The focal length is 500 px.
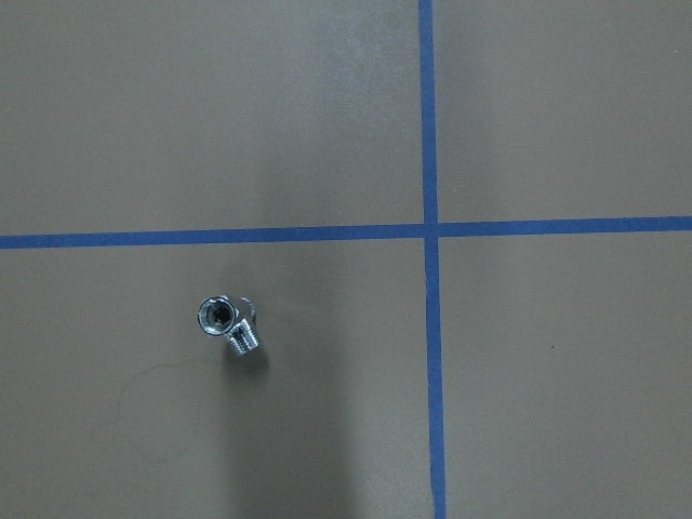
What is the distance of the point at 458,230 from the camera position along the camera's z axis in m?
0.358

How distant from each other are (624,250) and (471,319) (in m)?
0.117

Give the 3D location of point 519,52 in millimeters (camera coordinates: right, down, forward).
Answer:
(126, -149, 362)

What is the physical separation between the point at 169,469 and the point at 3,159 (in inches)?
10.51

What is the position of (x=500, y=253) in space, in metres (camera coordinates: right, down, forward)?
(0.110, -0.003, 0.356)

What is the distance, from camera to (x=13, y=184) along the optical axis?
38.0cm

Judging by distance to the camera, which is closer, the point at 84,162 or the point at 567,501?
the point at 567,501

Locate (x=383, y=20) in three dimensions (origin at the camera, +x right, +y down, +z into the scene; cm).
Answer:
(2.8, -17.6, 36.9)

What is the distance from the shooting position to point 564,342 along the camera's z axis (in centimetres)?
35.0

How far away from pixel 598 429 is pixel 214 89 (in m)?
0.370

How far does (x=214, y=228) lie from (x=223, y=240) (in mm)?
11

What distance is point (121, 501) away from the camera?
36.3 cm

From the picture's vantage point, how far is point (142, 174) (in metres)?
0.375

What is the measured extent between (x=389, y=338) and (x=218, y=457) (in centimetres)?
15.1

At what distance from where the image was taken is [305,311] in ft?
1.189

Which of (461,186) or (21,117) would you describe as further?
(21,117)

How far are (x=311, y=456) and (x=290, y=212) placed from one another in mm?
177

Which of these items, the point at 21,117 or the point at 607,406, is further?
the point at 21,117

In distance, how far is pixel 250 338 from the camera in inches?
12.88

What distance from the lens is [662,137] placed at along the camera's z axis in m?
0.353

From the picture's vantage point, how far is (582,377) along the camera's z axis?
13.71 inches
